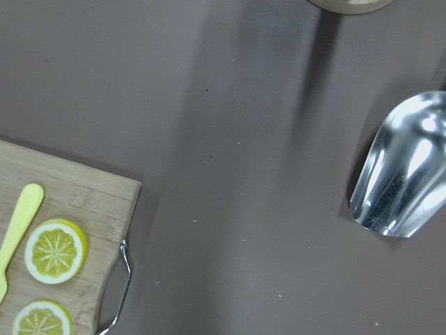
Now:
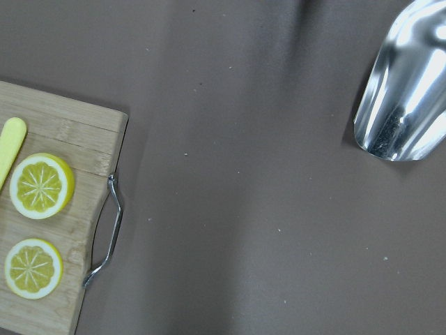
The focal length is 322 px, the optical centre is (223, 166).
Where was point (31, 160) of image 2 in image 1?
[48, 226]
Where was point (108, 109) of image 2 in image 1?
[123, 179]
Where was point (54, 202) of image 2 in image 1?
[68, 268]
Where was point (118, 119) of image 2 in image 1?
[133, 188]
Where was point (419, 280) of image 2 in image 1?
out of view
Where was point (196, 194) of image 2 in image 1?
[203, 259]
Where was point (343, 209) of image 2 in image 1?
[340, 277]
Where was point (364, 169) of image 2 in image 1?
[358, 241]
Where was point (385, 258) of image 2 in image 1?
[376, 324]
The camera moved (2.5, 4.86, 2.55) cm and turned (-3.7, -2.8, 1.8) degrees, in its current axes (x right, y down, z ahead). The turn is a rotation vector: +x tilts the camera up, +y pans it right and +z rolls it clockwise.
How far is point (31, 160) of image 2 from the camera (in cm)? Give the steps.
In image 1: (48, 226)
Lens distortion: small
Corrected for the turn = (48, 226) rotated by (3.7, 2.8, -1.8) degrees = (71, 209)
Parallax in y = 209 − 160 = 49 px
Pixels from centre = 209 − 166 = 43 px
Depth = (focal length × move down − pixels from centre × move ahead) ÷ parallax = (322 × 4.86 − 43 × 2.55) ÷ 49 = (1564.92 − 109.65) ÷ 49 = 1455.27 ÷ 49 = 29.7 cm
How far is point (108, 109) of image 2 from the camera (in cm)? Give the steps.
In image 1: (123, 179)
Lens distortion: small
Corrected for the turn = (123, 179) rotated by (3.7, 2.8, -1.8) degrees = (140, 161)
Parallax in y = 161 − 109 = 52 px
Pixels from centre = 161 − 166 = -5 px
Depth = (focal length × move down − pixels from centre × move ahead) ÷ parallax = (322 × 4.86 − (-5) × 2.55) ÷ 52 = (1564.92 − (-12.75)) ÷ 52 = 1577.67 ÷ 52 = 30.3 cm
